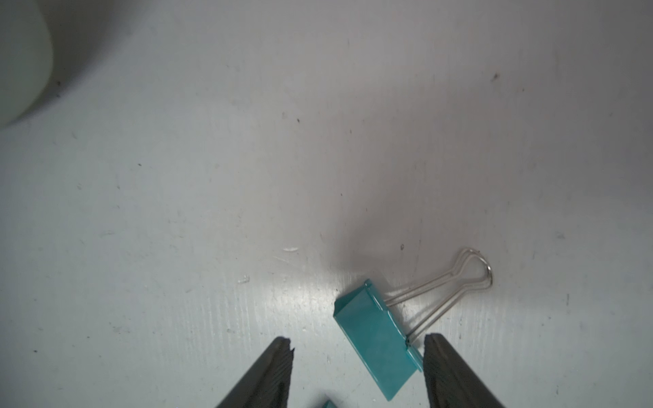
Query: How far do I need to slide sideways to line up with the teal binder clip at (391, 357)?
Result: Right 2.5cm
Query: how far till the fingertips are even with the teal binder clip at (391, 357)
Result: Roughly 1.3cm
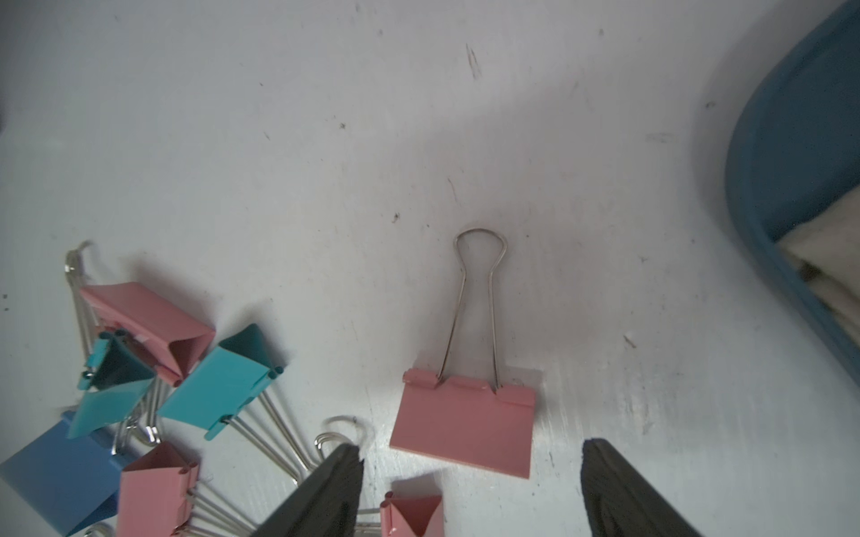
Query: How far do I need to slide sideways to line up with the blue clip at (234, 373)?
Result: Left 9.3cm
Query: how far till the fingertips are even with the pink binder clip at (464, 422)
Result: Roughly 1.2cm
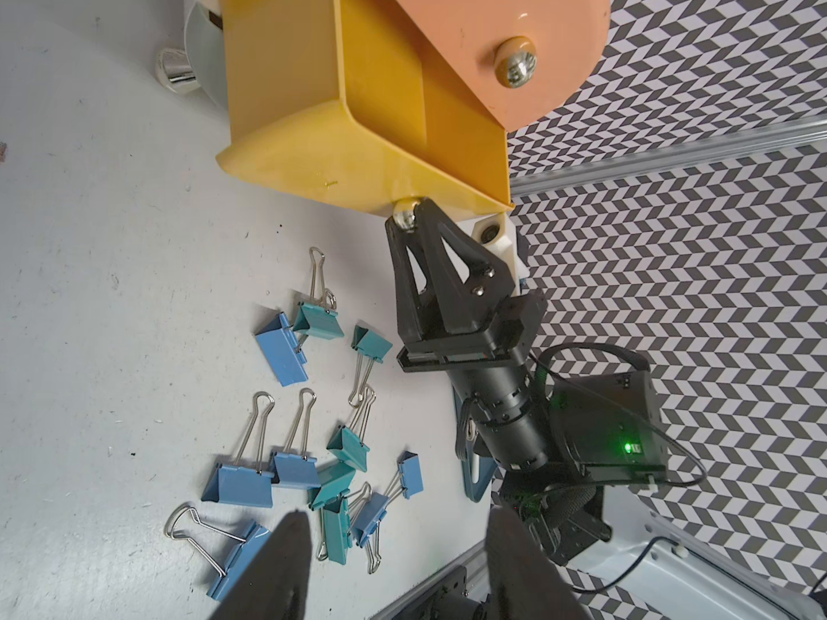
Query: How far do I need to slide sideways to line up with the blue binder clip at (239, 484)?
Result: Left 10.6cm
Query: how far till the fingertips are even with the blue binder clip at (239, 484)
Result: Roughly 13.8cm
